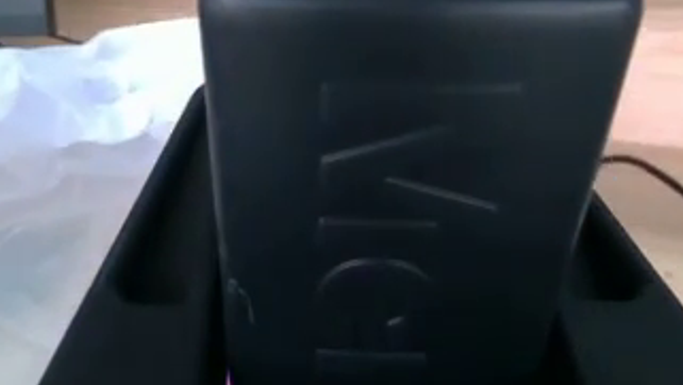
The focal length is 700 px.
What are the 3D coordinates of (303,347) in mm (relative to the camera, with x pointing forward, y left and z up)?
(77, 4, -17)

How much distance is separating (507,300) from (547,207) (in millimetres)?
13

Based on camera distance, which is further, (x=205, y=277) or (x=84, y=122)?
(x=84, y=122)

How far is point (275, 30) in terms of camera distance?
0.177ft

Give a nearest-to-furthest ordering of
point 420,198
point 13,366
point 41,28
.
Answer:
point 420,198
point 13,366
point 41,28

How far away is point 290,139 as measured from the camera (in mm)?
61

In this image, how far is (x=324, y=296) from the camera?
7.3 centimetres

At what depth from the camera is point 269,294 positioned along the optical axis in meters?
0.072

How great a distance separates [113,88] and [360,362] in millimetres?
223

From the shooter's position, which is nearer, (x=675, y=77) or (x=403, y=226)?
(x=403, y=226)

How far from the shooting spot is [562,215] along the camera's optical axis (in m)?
0.067

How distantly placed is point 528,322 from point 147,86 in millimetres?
237

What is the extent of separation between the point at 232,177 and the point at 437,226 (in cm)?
2.0

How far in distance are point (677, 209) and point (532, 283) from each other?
392 mm

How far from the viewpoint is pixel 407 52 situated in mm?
56

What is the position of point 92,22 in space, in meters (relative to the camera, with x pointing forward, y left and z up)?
(0.572, 0.214, 0.145)

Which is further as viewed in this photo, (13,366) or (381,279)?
(13,366)

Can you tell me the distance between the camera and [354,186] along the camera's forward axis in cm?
6.4

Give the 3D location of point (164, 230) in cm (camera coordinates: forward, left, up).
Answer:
(8.9, 2.3, -0.5)

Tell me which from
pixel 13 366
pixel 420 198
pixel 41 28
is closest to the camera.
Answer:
pixel 420 198

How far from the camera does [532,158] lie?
0.063 m

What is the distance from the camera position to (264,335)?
7.6cm
